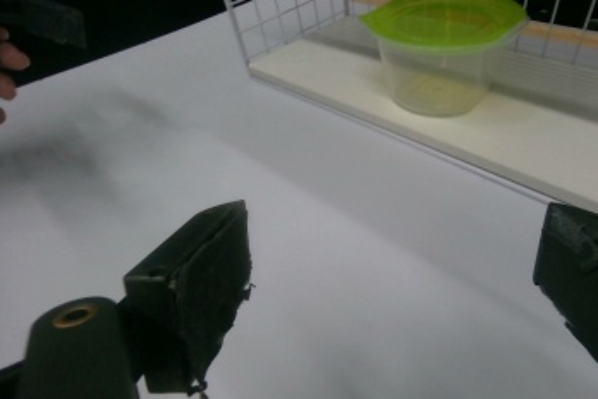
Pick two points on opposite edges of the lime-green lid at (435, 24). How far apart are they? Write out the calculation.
True size ≈ 10.2 cm
Edges: (366, 24), (521, 24)
Size in the image = 521 - 366 = 155 px
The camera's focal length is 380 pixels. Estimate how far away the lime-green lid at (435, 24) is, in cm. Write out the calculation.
Distance = focal length · true size / size in the image = 380 · 10.2 / 155 = 25.0 cm
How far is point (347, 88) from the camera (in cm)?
32.8
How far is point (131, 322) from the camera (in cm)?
6.4
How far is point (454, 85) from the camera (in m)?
0.258
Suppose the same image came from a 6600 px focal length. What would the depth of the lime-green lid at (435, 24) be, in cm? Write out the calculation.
Distance = focal length · true size / size in the image = 6600 · 10.2 / 155 = 434.3 cm
